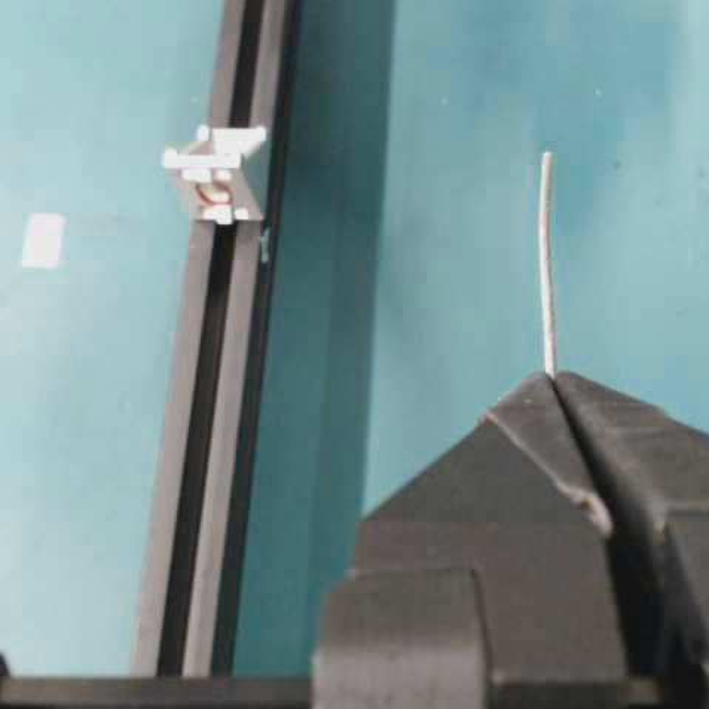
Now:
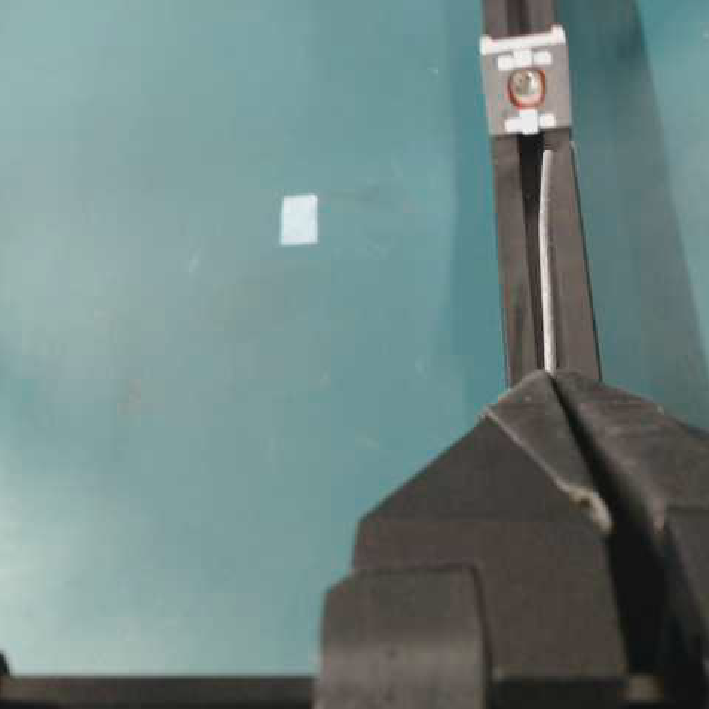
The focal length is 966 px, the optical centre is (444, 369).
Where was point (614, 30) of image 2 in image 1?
[363, 80]
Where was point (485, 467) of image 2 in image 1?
on the gripper
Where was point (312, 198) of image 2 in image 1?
[60, 221]
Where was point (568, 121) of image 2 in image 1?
[260, 215]
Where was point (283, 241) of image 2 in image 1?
[23, 263]
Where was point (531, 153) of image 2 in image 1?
[227, 238]
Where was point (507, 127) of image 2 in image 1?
[205, 215]
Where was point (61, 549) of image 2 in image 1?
out of view
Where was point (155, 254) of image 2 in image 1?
out of view
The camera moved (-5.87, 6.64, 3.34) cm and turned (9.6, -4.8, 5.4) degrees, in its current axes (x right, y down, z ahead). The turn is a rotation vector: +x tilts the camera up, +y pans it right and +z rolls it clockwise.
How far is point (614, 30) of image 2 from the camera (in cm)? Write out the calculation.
Same point in image 1: (363, 80)
Lens distortion: small
Corrected for the turn = (363, 80) rotated by (-9.6, 4.8, -5.4) degrees = (427, 255)
Parallax in y = 255 − 30 = 225 px
Pixels from centre = 255 − 369 = -114 px
Depth = (focal length × move down − pixels from centre × move ahead) ÷ parallax = (966 × 6.64 − (-114) × 3.34) ÷ 225 = (6414.24 − (-380.76)) ÷ 225 = 6795 ÷ 225 = 30.2 cm
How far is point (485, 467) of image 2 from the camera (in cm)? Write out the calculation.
Same point in image 1: it moves with the camera, so can't triangulate
Estimated depth ≈ 10.2 cm
